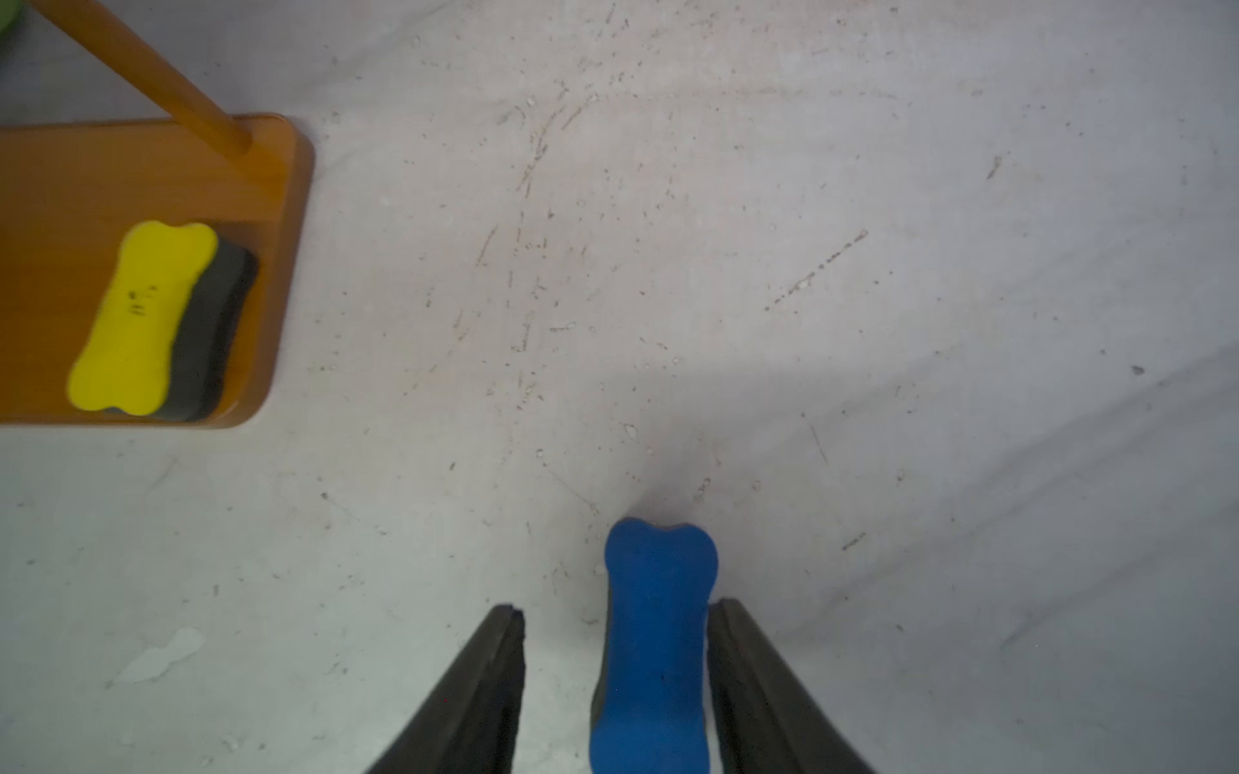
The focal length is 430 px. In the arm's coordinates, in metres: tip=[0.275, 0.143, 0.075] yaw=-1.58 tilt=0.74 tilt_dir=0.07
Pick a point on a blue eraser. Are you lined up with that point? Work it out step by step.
Blue eraser: pixel (647, 734)
Going straight down, the gripper lands at: (625, 591)
Gap right in the image ≈ 0.006 m
Gap up in the image ≈ -0.036 m
Image right, in the arm's axes = (cos(yaw), sin(yaw)) = (cos(-1.58), sin(-1.58)) = (-0.009, -1.000)
Image up, in the arm's axes = (-sin(yaw), cos(yaw)) = (1.000, -0.009)
Move = gap right × image right + gap up × image up = 0.006 × (-0.009, -1.000) + (-0.036) × (1.000, -0.009) = (-0.036, -0.006) m
Goal = tip + move = (0.275, 0.143) + (-0.036, -0.006) = (0.239, 0.137) m
Distance to move = √((-0.036)² + (-0.006)²) = 0.036 m
Lined up (within 0.02 m)? 0.036 ≥ 0.02, so no
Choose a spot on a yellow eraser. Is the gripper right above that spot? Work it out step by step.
Yellow eraser: pixel (122, 369)
Going straight down, the gripper lands at: (625, 591)
Gap right in the image ≈ -0.179 m
Gap up in the image ≈ 0.066 m
Image right, in the arm's axes = (cos(yaw), sin(yaw)) = (cos(-1.58), sin(-1.58)) = (-0.009, -1.000)
Image up, in the arm's axes = (-sin(yaw), cos(yaw)) = (1.000, -0.009)
Move = gap right × image right + gap up × image up = -0.179 × (-0.009, -1.000) + 0.066 × (1.000, -0.009) = (0.068, 0.178) m
Goal = tip + move = (0.275, 0.143) + (0.068, 0.178) = (0.343, 0.321) m
Distance to move = √(0.068² + 0.178²) = 0.191 m
Lined up (within 0.02 m)? 0.191 ≥ 0.02, so no
